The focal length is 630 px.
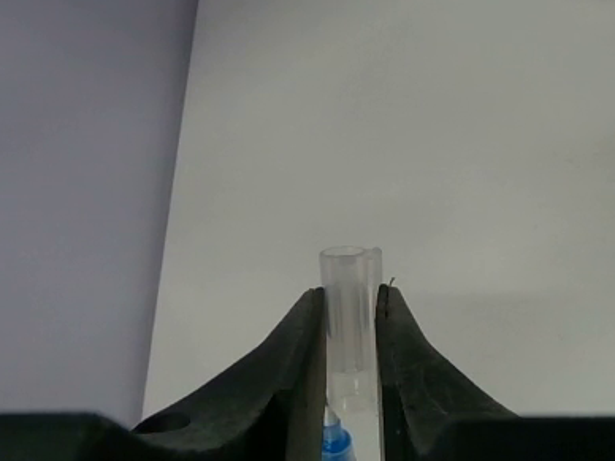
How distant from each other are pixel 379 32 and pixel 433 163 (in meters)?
0.133

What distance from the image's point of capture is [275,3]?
2.046 feet

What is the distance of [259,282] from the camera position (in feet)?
1.799

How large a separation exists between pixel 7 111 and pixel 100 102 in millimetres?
99

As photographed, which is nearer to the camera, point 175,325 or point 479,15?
point 479,15

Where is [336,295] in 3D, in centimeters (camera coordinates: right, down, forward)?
(0.7, 1.5, 15.0)

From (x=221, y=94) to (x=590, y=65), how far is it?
45.9cm

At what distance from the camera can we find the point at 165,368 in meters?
0.682

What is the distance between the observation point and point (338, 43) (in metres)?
0.511

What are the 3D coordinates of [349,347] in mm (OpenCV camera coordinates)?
(10, 28, 151)

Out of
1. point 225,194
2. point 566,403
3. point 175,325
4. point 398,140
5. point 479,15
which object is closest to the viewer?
point 566,403

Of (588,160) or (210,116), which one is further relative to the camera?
(210,116)

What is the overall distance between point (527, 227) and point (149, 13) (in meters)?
0.629

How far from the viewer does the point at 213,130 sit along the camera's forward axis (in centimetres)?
69.5

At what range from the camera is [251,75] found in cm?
63.9

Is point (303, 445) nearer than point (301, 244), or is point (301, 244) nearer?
point (303, 445)

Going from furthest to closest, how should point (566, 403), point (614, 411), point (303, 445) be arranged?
point (566, 403)
point (614, 411)
point (303, 445)

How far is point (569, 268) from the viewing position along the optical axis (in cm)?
29.4

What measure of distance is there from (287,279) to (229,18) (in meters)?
0.354

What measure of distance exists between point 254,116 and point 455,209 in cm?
30.0

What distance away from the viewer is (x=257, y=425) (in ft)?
0.242

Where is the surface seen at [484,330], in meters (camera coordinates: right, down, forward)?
(0.096, 0.054, 0.332)

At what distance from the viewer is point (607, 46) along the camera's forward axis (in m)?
0.297
